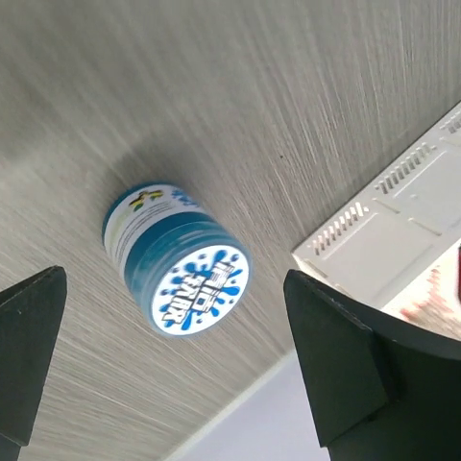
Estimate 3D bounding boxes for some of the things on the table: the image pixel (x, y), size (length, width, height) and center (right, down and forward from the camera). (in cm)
- blue paint jar: [185, 273]; [5.9, 5.9, 7.2]; [-3.5, 1.1, 21.6] cm

